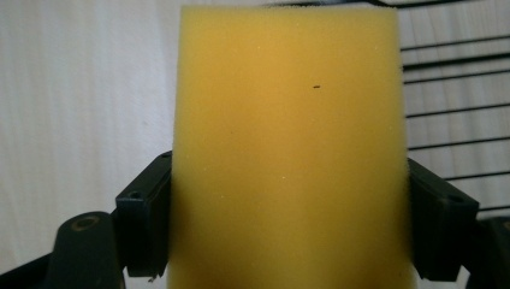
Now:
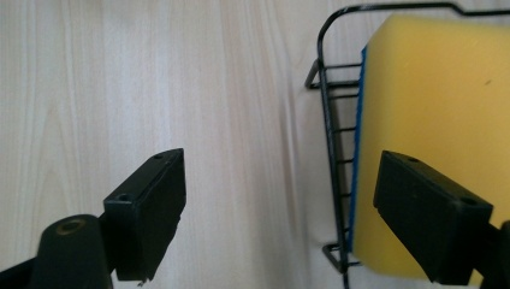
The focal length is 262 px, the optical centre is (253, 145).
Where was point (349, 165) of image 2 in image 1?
hidden
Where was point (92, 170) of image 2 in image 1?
[39, 179]
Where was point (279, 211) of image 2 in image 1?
hidden
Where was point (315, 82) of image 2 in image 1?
hidden
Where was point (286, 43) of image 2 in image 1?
hidden
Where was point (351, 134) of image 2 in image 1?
hidden
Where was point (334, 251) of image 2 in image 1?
hidden
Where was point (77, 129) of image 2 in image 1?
[22, 139]
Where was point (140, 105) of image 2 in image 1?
[82, 112]
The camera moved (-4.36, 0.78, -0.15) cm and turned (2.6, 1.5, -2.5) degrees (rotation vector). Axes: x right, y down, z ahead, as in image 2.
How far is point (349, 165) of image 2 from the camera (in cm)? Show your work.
In image 1: hidden, so can't triangulate
Depth by eye ≈ 17.0 cm
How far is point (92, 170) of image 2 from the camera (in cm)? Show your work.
In image 1: (39, 179)
Lens distortion: small
Without the rotation = (39, 179) rotated by (-2.6, -1.5, 2.5) degrees = (24, 182)
Parallax in x = 24 - 92 = -68 px
Pixels from centre = 24 - 253 = -229 px
Depth = (focal length × move right - pixels from centre × move ahead) / parallax = (262 × (-4.36) - (-229) × (-0.15)) / (-68) = (-1142.32 - 34.35) / (-68) = -1176.67 / (-68) = 17.3 cm
